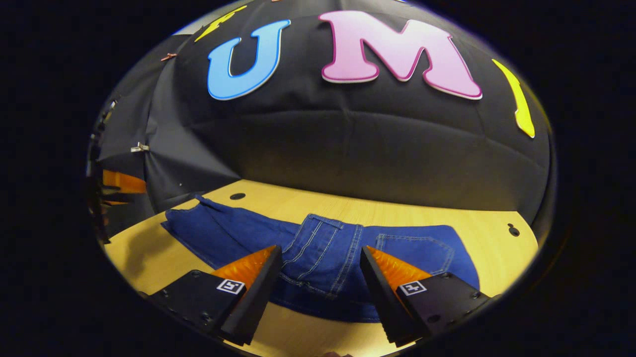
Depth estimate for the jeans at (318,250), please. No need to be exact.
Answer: 21cm
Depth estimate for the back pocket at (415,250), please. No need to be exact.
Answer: 19cm
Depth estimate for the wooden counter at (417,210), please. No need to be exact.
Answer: 35cm
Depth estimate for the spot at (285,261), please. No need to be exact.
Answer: 19cm
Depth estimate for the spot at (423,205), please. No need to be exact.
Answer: 36cm
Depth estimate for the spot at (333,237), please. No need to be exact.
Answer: 23cm
